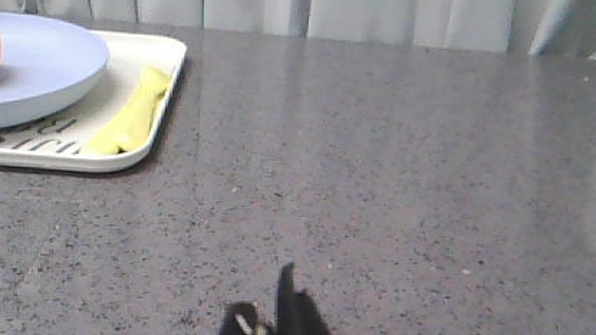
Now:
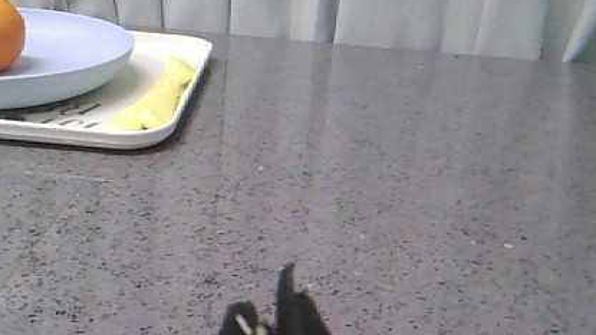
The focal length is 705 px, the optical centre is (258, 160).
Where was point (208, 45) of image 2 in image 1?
[183, 47]
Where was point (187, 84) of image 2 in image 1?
[162, 94]
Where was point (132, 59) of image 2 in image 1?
[108, 66]
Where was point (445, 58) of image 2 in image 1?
[416, 52]
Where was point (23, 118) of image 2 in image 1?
[2, 139]
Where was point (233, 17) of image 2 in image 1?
[206, 12]
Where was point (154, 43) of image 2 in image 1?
[129, 46]
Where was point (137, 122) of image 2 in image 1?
[113, 144]
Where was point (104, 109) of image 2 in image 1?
[81, 126]
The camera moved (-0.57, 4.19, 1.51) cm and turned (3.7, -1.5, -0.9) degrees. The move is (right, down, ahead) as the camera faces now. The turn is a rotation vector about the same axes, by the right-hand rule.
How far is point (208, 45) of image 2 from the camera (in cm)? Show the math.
Same point in image 1: (183, 47)
Lens distortion: small
With the camera's turn undone = (183, 47) rotated by (-3.7, 1.5, 0.9) degrees = (204, 92)
Disparity in y = 92 - 45 = 47 px
Pixels from centre = 92 - 160 = -68 px
Depth = (focal length · move down - pixels from centre · move ahead) / disparity = (705 · 4.19 - (-68) · 1.51) / 47 = (2953.95 - (-102.68)) / 47 = 3056.63 / 47 = 65.0 cm
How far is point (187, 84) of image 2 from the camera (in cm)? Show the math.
Same point in image 1: (162, 94)
Lens distortion: small
With the camera's turn undone = (162, 94) rotated by (-3.7, 1.5, 0.9) degrees = (182, 139)
Disparity in y = 139 - 84 = 55 px
Pixels from centre = 139 - 160 = -21 px
Depth = (focal length · move down - pixels from centre · move ahead) / disparity = (705 · 4.19 - (-21) · 1.51) / 55 = (2953.95 - (-31.71)) / 55 = 2985.66 / 55 = 54.3 cm
